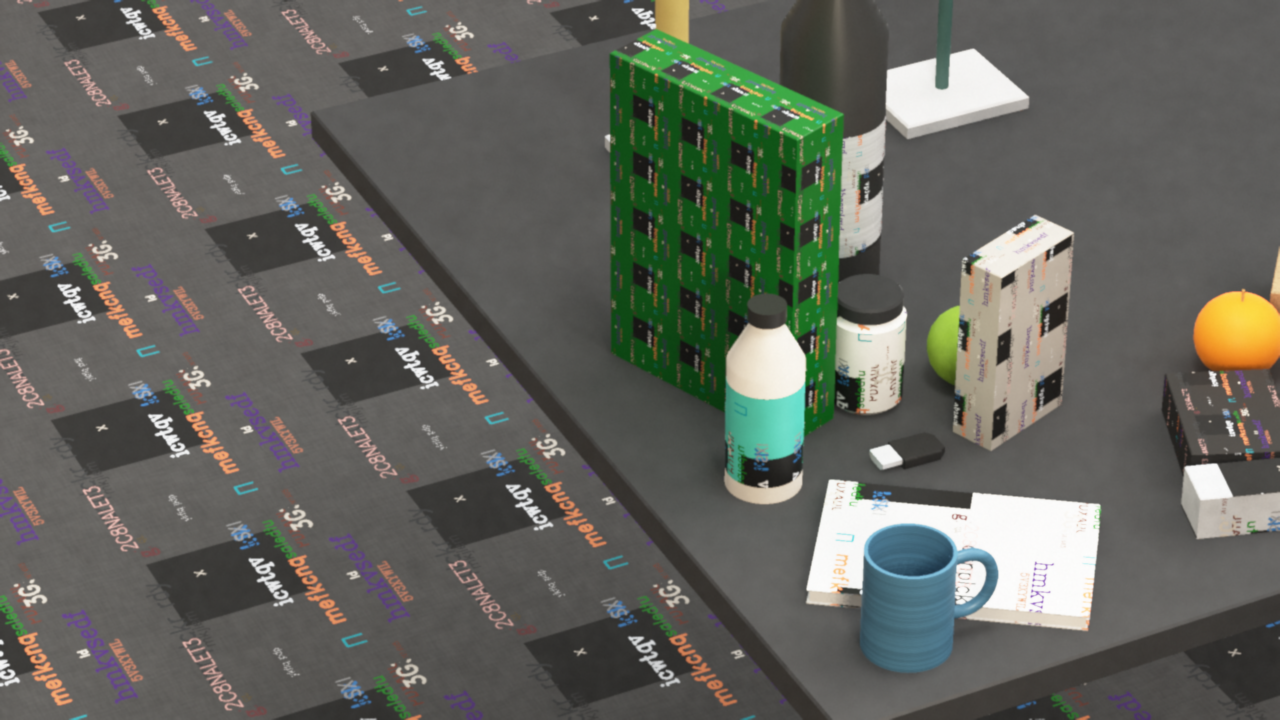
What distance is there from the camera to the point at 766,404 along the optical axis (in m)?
3.010

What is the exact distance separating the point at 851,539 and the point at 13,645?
4.468ft

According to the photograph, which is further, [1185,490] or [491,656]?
[491,656]

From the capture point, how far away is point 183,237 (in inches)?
186.87

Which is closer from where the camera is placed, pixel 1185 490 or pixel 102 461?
pixel 1185 490

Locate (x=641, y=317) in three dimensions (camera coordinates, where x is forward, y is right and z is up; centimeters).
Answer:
(318.7, 0.1, 3.4)

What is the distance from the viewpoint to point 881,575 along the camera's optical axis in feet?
9.345

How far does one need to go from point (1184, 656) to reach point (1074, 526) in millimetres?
1096

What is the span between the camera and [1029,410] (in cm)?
314.0

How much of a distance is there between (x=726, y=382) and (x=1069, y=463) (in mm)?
288

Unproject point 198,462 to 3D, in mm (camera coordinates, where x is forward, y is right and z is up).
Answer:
(4359, -486, -113)

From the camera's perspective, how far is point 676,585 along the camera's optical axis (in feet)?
13.691

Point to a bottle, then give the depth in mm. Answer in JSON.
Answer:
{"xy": [764, 406], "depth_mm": 3011}

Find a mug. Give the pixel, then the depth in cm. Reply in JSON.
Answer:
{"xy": [915, 595], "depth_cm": 284.8}

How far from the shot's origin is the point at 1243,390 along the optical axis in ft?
10.255

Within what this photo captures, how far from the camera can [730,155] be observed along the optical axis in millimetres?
3029

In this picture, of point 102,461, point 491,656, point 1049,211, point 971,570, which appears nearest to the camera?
point 971,570

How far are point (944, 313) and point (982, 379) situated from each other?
10.8 centimetres

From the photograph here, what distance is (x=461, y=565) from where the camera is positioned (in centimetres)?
420.2
